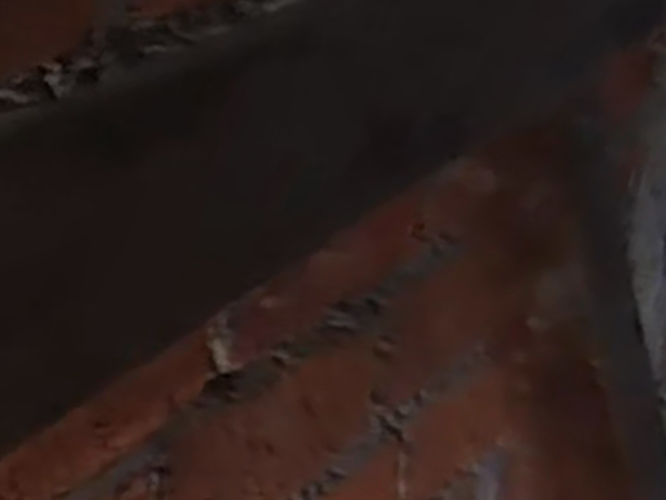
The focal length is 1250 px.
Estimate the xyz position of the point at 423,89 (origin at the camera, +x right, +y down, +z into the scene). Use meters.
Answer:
(0.030, -0.054, 0.421)

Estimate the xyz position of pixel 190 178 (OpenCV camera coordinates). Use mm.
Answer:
(-39, -20, 341)

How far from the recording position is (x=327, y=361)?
0.85m

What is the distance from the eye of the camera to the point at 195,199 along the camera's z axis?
13.39 inches

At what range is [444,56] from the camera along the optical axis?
1.420ft

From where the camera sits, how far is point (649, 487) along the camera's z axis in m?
0.63

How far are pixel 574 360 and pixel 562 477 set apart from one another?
0.220 ft

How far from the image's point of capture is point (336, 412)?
895mm

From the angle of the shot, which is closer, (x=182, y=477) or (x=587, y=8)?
(x=587, y=8)

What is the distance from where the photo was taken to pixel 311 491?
0.88 metres

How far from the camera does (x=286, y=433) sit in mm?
840

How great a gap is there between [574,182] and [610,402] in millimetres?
112

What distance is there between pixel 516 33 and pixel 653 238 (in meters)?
0.92

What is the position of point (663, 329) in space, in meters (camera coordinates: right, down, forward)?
(0.369, 0.088, 1.438)

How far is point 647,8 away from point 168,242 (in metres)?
0.28

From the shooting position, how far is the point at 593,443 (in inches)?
24.16

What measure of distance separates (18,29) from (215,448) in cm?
33.1

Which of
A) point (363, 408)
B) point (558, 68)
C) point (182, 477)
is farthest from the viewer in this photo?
point (363, 408)

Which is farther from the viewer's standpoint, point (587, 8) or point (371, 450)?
point (371, 450)

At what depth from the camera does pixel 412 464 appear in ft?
3.27

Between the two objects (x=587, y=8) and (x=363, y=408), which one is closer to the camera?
(x=587, y=8)

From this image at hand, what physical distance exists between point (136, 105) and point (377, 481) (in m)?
0.68

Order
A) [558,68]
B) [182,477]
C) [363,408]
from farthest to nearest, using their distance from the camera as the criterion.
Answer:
[363,408]
[182,477]
[558,68]
